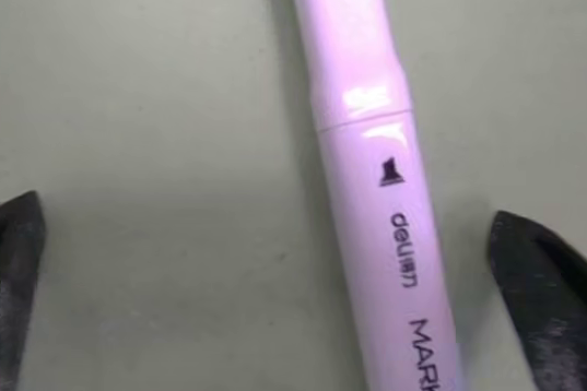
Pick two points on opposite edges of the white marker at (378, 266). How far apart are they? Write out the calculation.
True size: about 1.6 cm
Edges: (344, 273), (441, 254)
Apparent size = sqrt((441 - 344)^2 + (273 - 254)^2) = 99 px
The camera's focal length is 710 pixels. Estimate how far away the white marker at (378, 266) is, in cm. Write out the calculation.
Depth = focal length * true size / apparent size = 710 * 1.6 / 99 = 11.5 cm
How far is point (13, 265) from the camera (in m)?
0.10
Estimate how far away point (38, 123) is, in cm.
12.5
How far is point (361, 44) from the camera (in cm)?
11.1
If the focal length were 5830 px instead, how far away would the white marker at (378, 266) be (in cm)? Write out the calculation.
Depth = focal length * true size / apparent size = 5830 * 1.6 / 99 = 94.2 cm
